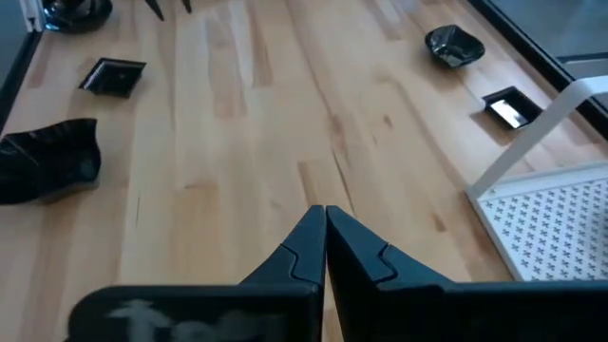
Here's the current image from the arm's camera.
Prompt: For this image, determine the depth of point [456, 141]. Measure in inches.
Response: about 14.9 in

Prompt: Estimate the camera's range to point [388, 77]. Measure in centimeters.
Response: about 44.1 cm

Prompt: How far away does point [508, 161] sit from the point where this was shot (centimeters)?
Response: about 27.6 cm

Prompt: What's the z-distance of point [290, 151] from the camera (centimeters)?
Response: about 35.5 cm

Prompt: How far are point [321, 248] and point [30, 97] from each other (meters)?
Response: about 0.470 m

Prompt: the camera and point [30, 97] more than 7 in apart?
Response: yes

